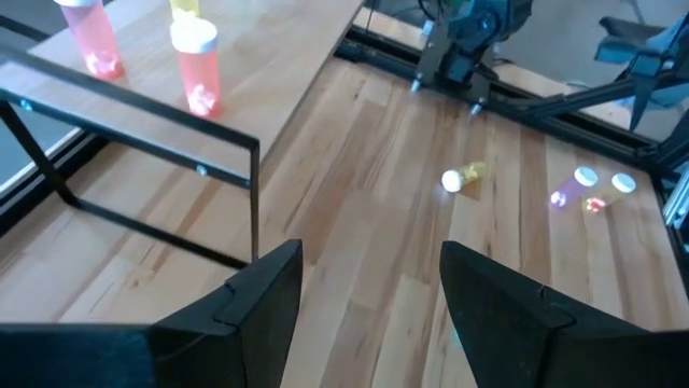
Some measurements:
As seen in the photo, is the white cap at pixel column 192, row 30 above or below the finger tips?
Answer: above
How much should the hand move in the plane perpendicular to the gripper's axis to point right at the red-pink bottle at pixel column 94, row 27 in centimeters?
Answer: left: 17.9cm, up: 8.3cm
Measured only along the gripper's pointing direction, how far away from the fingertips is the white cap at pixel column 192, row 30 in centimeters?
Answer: 13.3cm
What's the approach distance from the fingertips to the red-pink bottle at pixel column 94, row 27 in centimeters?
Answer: 15.8cm
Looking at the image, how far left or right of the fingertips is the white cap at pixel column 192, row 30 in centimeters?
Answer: left: 10.4cm
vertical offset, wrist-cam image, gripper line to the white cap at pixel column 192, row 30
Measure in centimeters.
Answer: up: 7.8cm
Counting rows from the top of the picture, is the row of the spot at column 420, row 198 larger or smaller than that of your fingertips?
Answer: smaller
